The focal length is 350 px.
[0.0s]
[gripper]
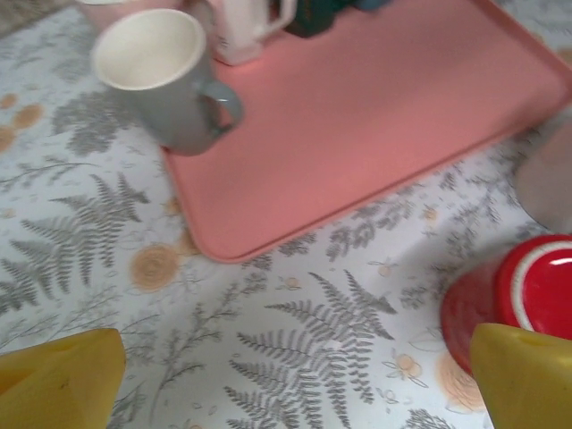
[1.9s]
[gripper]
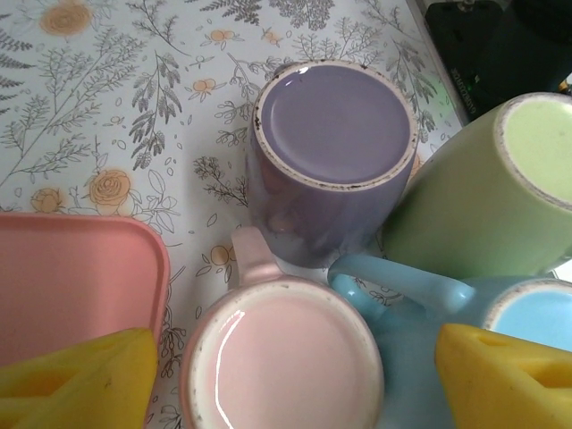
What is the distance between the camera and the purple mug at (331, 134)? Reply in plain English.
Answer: Judging by eye, the purple mug at (331, 134) is 15.1 cm from the camera.
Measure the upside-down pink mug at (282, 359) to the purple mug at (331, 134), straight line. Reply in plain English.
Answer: As the crow flies, the upside-down pink mug at (282, 359) to the purple mug at (331, 134) is 9.5 cm.
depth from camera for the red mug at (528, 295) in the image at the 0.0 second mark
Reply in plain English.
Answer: Looking through the camera, the red mug at (528, 295) in the image at the 0.0 second mark is about 17.7 cm away.
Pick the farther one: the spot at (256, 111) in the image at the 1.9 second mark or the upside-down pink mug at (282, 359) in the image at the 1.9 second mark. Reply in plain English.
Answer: When the spot at (256, 111) in the image at the 1.9 second mark and the upside-down pink mug at (282, 359) in the image at the 1.9 second mark are compared by camera distance, the farther is the spot at (256, 111) in the image at the 1.9 second mark.
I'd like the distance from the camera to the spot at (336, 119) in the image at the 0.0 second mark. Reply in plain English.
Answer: Relative to the camera, the spot at (336, 119) in the image at the 0.0 second mark sits at a depth of 33.3 cm.
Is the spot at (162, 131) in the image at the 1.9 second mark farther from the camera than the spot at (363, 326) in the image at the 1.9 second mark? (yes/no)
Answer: yes
